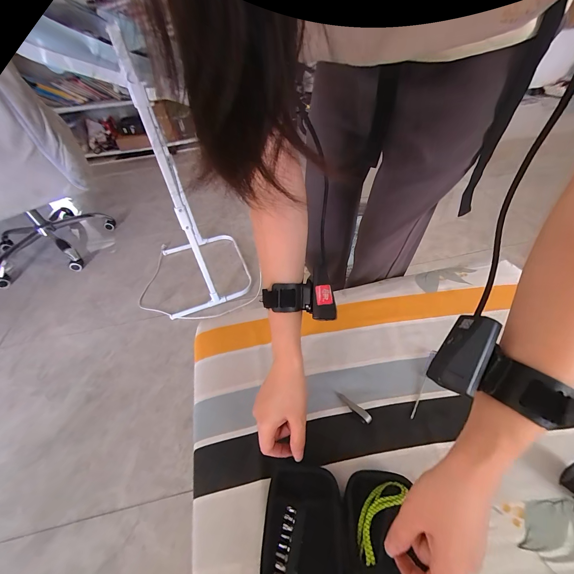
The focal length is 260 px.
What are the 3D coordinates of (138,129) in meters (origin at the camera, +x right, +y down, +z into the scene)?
(-1.101, -1.171, 1.941)

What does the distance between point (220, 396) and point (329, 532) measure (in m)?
0.231

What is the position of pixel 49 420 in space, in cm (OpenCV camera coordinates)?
(-68.8, 38.7, 75.6)

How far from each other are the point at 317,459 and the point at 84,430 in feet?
2.377

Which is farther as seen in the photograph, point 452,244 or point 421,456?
point 452,244

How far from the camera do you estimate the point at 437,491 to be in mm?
221

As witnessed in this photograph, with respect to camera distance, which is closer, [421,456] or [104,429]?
[421,456]

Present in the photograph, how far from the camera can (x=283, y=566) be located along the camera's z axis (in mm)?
286

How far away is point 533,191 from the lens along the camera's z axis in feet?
5.758

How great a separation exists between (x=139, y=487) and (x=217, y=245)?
3.135 feet

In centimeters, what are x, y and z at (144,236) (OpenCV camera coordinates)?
(-74.5, -26.5, 136.5)

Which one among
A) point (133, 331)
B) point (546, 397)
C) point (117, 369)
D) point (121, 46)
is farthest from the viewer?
point (133, 331)

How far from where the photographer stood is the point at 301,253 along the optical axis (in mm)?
345

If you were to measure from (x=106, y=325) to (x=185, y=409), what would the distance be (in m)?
0.467

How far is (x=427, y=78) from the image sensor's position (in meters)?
0.369

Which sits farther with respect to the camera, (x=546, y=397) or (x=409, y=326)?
(x=409, y=326)

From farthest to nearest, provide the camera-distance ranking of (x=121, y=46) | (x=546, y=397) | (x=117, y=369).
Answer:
(x=117, y=369)
(x=121, y=46)
(x=546, y=397)

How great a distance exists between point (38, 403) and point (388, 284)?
3.535 ft

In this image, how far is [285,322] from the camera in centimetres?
33.0

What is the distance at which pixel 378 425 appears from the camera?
14.90 inches

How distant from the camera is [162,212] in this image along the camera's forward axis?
4.850ft

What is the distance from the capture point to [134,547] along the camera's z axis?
589 mm

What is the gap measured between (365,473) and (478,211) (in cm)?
132.1
